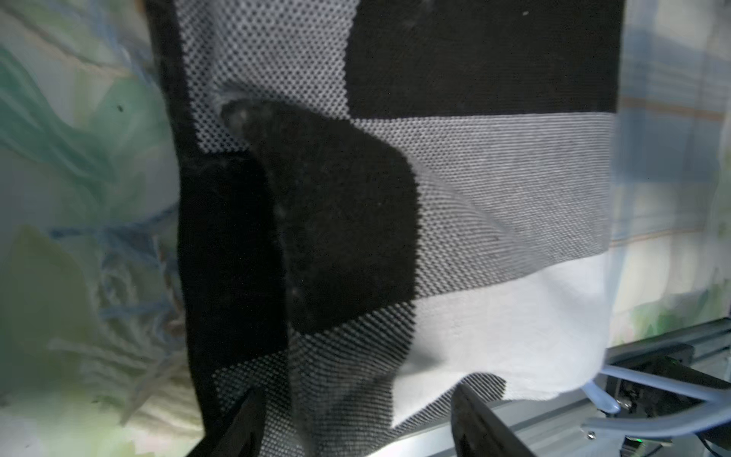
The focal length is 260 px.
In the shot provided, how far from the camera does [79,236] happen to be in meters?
0.09

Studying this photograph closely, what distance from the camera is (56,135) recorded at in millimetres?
85

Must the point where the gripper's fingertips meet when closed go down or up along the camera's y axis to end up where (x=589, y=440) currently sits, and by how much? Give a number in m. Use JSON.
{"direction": "down", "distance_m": 0.148}

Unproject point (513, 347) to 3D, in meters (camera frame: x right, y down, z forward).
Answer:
(0.070, 0.044, 0.115)

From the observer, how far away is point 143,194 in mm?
96

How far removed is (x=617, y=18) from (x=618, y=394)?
332 millimetres

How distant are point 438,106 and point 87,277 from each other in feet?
0.47

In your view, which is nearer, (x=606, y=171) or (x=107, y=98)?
(x=107, y=98)

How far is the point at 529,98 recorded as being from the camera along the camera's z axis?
115 millimetres

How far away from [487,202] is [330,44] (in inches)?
3.40

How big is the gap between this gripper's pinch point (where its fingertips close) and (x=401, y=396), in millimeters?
24

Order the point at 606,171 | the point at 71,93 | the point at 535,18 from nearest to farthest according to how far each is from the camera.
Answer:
the point at 71,93 → the point at 535,18 → the point at 606,171

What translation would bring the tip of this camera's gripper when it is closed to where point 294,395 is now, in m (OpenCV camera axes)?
(-0.022, -0.001, -0.006)

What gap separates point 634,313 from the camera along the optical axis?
0.884 ft

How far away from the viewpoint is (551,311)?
0.12 meters

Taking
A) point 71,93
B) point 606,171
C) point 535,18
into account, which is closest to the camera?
point 71,93

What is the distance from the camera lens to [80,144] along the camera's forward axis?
88 mm

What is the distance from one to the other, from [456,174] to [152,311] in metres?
0.14

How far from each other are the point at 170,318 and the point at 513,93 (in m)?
0.17

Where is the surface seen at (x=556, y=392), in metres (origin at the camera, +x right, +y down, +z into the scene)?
(0.111, 0.077, 0.142)

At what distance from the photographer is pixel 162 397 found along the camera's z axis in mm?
108

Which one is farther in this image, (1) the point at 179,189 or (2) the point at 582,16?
(2) the point at 582,16

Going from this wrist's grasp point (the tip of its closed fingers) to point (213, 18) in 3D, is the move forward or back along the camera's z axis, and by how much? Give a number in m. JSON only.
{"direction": "back", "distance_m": 0.017}

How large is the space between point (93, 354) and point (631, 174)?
344 mm

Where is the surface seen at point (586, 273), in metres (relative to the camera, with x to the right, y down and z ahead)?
(0.123, 0.015, 0.137)

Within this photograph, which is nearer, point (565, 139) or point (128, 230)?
point (128, 230)

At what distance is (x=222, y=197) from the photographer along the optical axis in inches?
3.70
